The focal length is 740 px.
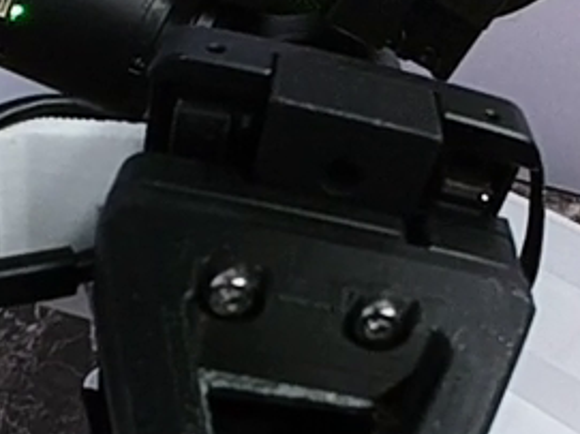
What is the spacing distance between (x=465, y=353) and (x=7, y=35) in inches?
5.32

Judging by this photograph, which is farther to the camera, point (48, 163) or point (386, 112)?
point (48, 163)

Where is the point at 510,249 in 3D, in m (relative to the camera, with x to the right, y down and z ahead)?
(0.036, 0.005, 0.117)

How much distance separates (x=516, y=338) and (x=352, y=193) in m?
0.03

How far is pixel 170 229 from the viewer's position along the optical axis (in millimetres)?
102

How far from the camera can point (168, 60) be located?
0.362ft

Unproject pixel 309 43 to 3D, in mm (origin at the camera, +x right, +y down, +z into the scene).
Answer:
(5, -40, 165)

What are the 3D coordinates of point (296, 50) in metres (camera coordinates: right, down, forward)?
(0.001, -0.027, 0.116)

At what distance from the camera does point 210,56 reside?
0.365 ft

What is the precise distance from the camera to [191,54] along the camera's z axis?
11.1 centimetres

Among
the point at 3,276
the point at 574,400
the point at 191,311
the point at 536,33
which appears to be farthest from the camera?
the point at 536,33

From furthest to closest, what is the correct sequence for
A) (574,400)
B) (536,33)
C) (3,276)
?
1. (536,33)
2. (574,400)
3. (3,276)

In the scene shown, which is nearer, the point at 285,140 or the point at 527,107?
the point at 285,140

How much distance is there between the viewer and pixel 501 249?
0.12 meters

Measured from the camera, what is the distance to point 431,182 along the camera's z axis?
0.376 feet

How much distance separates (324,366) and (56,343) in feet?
1.04

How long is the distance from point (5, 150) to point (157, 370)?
65 millimetres

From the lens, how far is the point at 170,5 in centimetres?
17.1

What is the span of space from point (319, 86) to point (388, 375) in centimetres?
4.4

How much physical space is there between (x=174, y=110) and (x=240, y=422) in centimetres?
5.1

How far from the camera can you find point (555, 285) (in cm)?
41.4

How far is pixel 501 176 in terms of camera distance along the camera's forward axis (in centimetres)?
12.2

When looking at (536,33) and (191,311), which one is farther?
(536,33)
